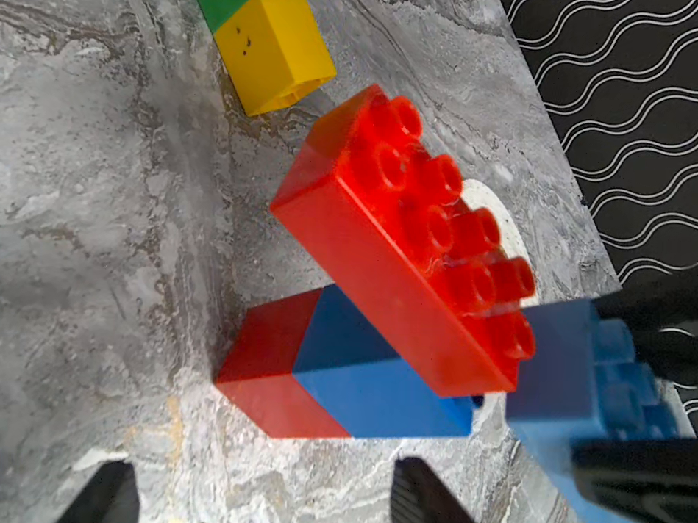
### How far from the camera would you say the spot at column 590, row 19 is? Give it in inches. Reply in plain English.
The spot at column 590, row 19 appears at a camera distance of 23.4 inches.

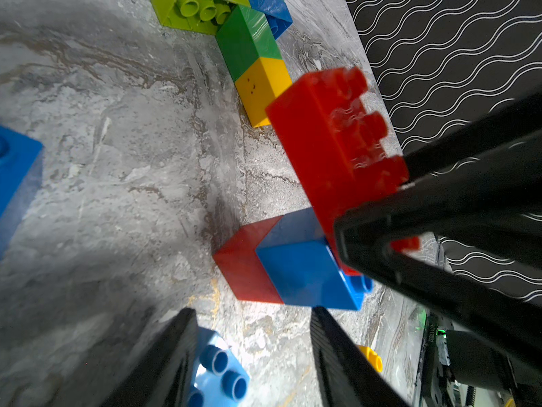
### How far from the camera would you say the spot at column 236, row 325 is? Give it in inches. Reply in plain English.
The spot at column 236, row 325 appears at a camera distance of 5.4 inches.

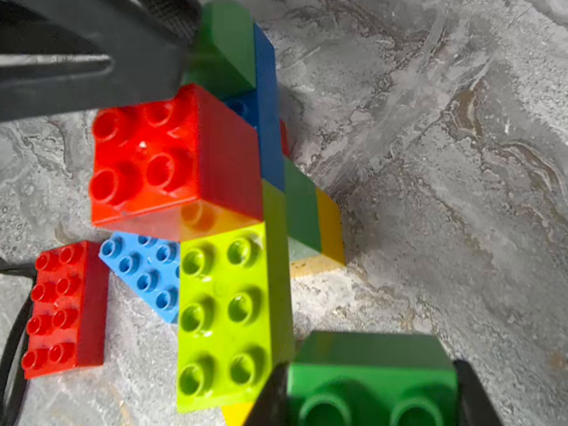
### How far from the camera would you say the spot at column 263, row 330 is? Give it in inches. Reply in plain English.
The spot at column 263, row 330 appears at a camera distance of 5.3 inches.

